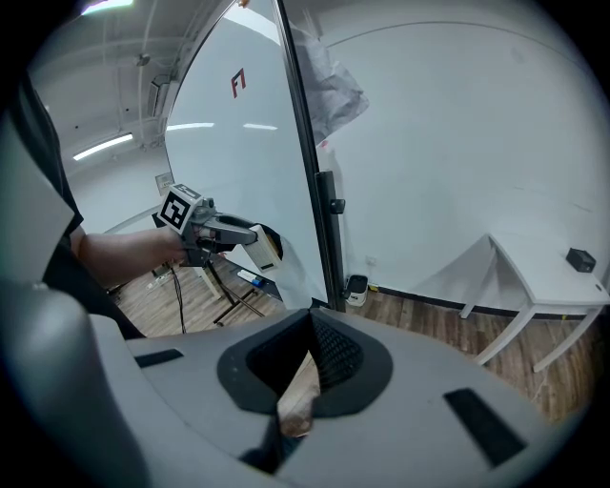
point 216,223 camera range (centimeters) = 24.8
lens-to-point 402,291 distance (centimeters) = 117.6
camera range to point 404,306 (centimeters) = 111.2
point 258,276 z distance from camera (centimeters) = 52.3
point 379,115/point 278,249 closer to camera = point 278,249
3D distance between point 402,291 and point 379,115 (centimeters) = 144.2
